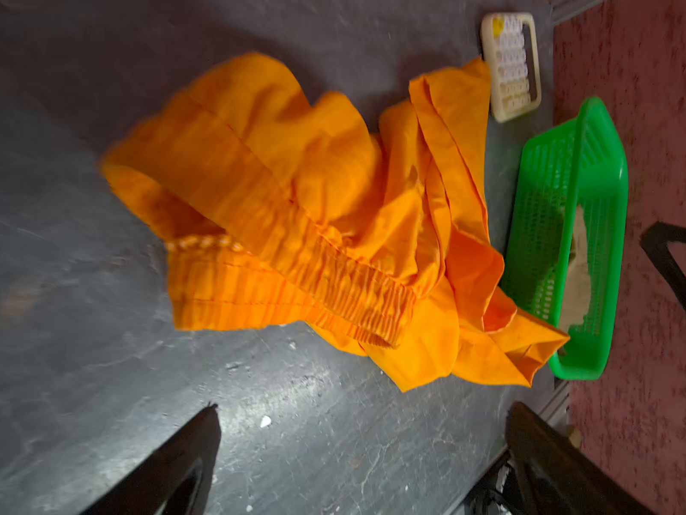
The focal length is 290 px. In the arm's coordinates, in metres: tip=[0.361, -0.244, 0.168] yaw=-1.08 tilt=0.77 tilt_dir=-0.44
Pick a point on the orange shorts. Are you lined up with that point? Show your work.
Orange shorts: at (311, 213)
Going straight down, the gripper lands at: (232, 322)
Gap right in the image: about 0.031 m
Gap up in the image: about 0.072 m
Image right, in the arm's axes = (cos(yaw), sin(yaw)) = (cos(-1.08), sin(-1.08)) = (0.471, -0.882)
Image up, in the arm's axes = (-sin(yaw), cos(yaw)) = (0.882, 0.471)
Move = gap right * image right + gap up * image up = 0.031 * (0.471, -0.882) + 0.072 * (0.882, 0.471) = (0.078, 0.007) m
New position = tip + move = (0.361, -0.244) + (0.078, 0.007) = (0.439, -0.237) m
Distance to move = sqrt(0.078^2 + 0.007^2) = 0.078 m
Lined up (within 0.02 m)? 0.078 >= 0.02, so no
